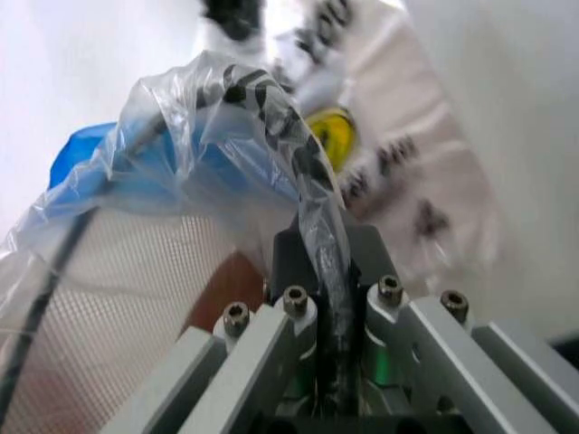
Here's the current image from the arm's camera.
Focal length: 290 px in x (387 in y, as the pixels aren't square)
- far object the spot at (27,42) vs the spot at (123,206): the spot at (27,42)
- viewer distance to the spot at (244,30): 369mm
- depth of the spot at (438,199): 327mm
- depth to the spot at (188,222): 189mm
- distance from camera to the spot at (19,379): 170mm
- distance from camera to the spot at (382,73): 305mm
